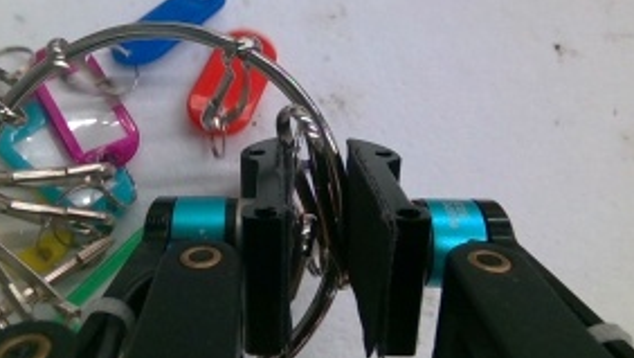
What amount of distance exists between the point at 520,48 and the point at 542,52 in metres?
0.013

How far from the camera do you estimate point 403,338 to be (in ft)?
0.280

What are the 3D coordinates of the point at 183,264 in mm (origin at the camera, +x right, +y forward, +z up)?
(-19, 67, -12)

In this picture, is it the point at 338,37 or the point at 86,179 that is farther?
the point at 338,37

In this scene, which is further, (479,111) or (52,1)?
(479,111)

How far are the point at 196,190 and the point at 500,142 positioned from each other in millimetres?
126

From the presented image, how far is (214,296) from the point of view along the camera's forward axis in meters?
0.062

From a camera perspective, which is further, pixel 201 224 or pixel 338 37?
pixel 338 37

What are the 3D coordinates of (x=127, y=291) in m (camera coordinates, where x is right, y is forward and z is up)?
(-0.028, 0.070, -0.017)

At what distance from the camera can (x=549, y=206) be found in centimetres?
20.3

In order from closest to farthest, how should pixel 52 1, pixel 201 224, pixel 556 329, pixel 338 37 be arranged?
pixel 556 329 → pixel 201 224 → pixel 52 1 → pixel 338 37

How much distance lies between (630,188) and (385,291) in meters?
0.187

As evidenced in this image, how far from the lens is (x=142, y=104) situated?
0.154m

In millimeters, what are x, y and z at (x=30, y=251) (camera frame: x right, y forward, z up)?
(-70, 113, -18)

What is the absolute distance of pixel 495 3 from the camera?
0.239m

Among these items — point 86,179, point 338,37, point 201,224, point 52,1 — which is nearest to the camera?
point 201,224

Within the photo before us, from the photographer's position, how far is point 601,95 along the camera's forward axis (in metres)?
0.240

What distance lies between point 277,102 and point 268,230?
0.329 ft

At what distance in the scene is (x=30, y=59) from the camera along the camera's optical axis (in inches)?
5.75

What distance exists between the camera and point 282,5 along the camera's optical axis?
0.628ft

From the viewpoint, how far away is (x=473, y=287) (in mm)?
68

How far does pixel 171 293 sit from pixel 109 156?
0.091 meters

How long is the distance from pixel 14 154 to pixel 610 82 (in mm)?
258
